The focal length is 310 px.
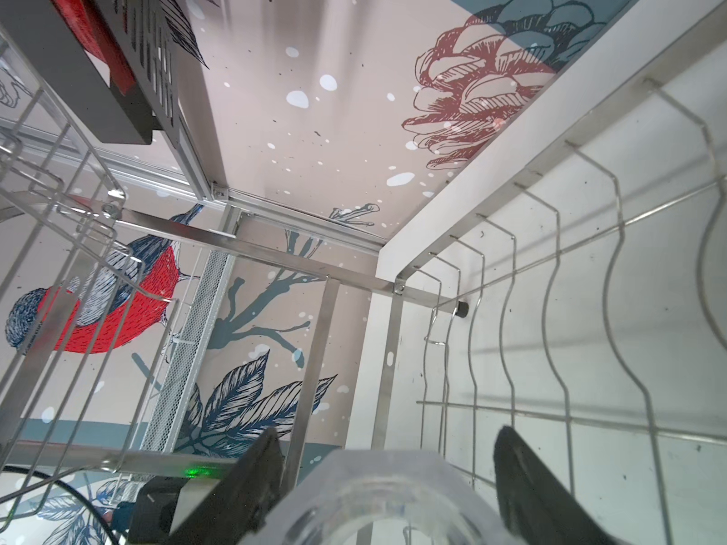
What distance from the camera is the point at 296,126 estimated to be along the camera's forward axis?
49.3 centimetres

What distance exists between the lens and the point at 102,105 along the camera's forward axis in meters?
0.258

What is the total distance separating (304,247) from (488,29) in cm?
58.3

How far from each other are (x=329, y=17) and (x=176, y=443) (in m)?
0.736

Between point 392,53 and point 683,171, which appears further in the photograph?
point 392,53

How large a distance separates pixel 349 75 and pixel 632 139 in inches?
12.38

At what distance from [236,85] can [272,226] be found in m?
0.358

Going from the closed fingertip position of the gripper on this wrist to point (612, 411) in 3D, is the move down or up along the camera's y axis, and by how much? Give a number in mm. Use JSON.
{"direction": "down", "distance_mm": 21}

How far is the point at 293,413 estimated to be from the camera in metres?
0.704

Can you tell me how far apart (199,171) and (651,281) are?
2.202 ft

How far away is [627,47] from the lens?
19.8cm

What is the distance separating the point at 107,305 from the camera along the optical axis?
0.660m

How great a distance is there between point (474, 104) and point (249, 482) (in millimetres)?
408

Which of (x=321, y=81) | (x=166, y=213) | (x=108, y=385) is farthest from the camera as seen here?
(x=166, y=213)

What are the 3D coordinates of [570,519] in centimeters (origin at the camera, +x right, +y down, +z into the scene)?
(4.2, 4.7, 5.9)

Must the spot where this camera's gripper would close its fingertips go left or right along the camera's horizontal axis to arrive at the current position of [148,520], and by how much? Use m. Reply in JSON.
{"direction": "left", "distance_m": 0.146}

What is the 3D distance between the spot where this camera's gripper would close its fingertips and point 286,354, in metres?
0.667

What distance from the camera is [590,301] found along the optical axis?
179mm

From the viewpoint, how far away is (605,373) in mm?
161

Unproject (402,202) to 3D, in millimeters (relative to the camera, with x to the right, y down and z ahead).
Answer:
(81, -133, 610)

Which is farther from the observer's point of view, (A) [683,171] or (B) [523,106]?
(B) [523,106]

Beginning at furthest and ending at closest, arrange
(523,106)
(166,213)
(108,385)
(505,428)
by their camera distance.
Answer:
1. (166,213)
2. (108,385)
3. (523,106)
4. (505,428)

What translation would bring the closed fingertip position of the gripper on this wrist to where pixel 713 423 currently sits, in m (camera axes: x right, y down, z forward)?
(0.137, 0.010, 0.020)

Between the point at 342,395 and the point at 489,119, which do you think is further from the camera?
the point at 342,395

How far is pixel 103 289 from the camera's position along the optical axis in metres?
0.667

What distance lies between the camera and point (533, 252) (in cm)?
23.7

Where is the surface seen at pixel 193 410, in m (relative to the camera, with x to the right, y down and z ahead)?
(-0.344, 0.265, 0.666)
